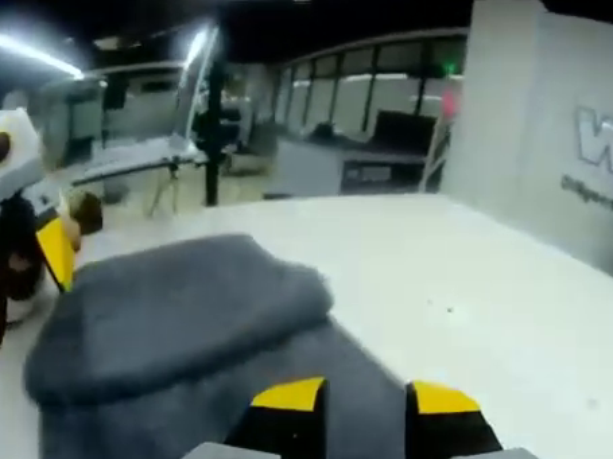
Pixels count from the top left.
distance from the spot at column 426, row 187 to the spot at column 394, row 415 (centimetres): 264
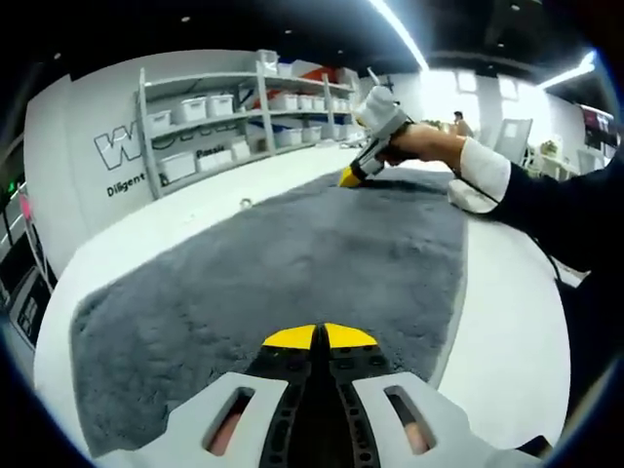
distance from the spot at column 241, row 213 to the spot at column 438, row 217 (centimetres): 31
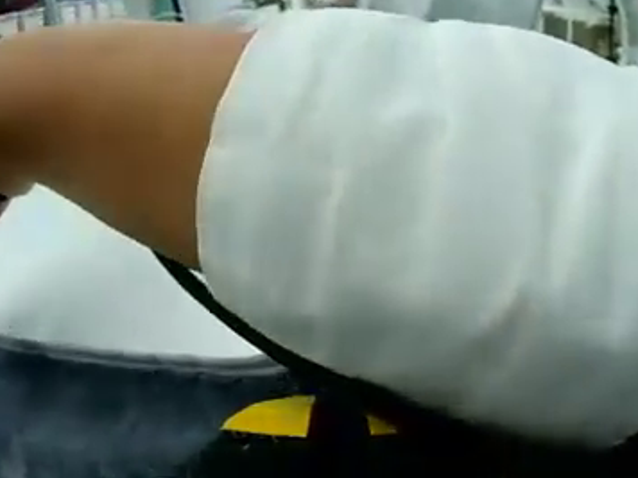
distance from the spot at column 18, row 88 to the spot at column 49, row 271 (centimetres): 20
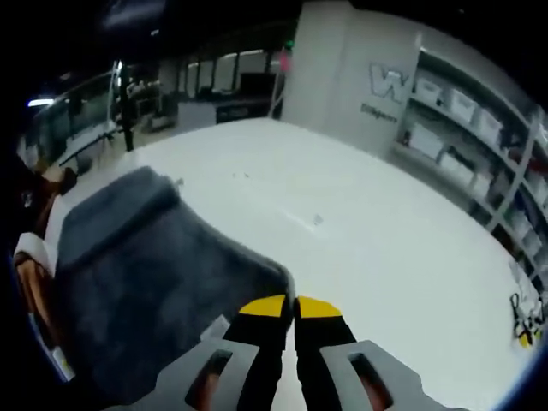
distance from the spot at column 419, row 193 to the spot at column 260, row 60 (centimetres): 392
